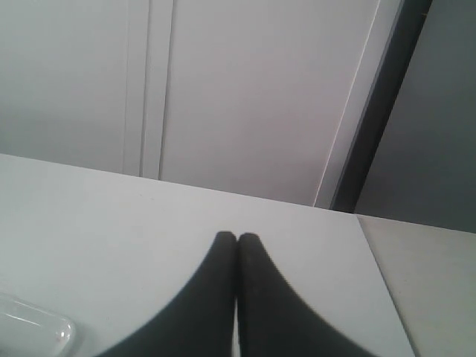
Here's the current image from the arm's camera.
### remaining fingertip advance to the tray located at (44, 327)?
24.1 centimetres

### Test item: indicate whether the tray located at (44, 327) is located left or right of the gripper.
Left

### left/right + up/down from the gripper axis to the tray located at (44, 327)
Left: 22.2 centimetres and down: 26.2 centimetres

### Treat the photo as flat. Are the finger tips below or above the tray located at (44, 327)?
Above

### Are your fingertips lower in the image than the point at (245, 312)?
No

